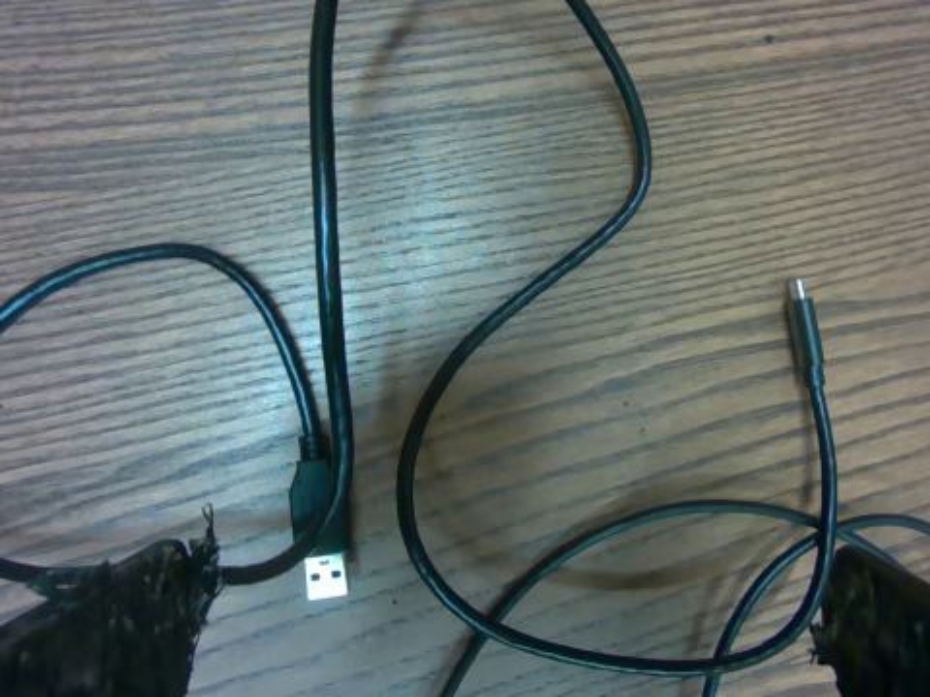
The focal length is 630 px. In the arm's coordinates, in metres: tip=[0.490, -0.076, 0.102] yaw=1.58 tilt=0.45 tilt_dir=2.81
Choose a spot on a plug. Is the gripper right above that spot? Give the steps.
Plug: pixel (326, 572)
Spot straight below the gripper: (469, 453)
Gap right in the picture ≈ -0.043 m
Gap up in the picture ≈ -0.033 m
Picture right, in the arm's axes = (cos(yaw), sin(yaw)) = (cos(1.58), sin(1.58)) = (-0.009, 1.000)
Picture up, in the arm's axes = (-sin(yaw), cos(yaw)) = (-1.000, -0.009)
Move = gap right × picture right + gap up × picture up = -0.043 × (-0.009, 1.000) + (-0.033) × (-1.000, -0.009) = (0.033, -0.043) m
Goal = tip + move = (0.490, -0.076) + (0.033, -0.043) = (0.523, -0.119) m
Length of the move = √(0.033² + (-0.043)²) = 0.054 m
Lined up (within 0.02 m)? 0.054 ≥ 0.02, so no
